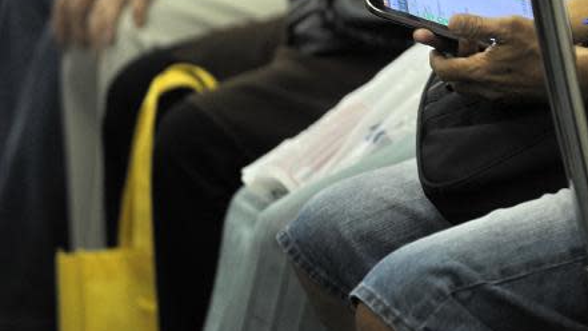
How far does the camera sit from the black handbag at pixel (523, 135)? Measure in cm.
Along the camera's viewing axis, the black handbag at pixel (523, 135) is 212 cm out.
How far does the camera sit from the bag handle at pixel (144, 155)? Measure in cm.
Along the camera's viewing axis, the bag handle at pixel (144, 155) is 272 cm out.
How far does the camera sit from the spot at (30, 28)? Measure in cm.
Along the camera's viewing axis, the spot at (30, 28) is 336 cm out.
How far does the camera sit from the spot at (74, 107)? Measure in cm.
Along the camera's viewing axis, the spot at (74, 107) is 306 cm out.
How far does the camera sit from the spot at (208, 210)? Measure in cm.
Along the camera's viewing axis, the spot at (208, 210) is 263 cm out.
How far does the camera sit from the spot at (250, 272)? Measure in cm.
Along the camera's viewing axis, the spot at (250, 272) is 236 cm out.
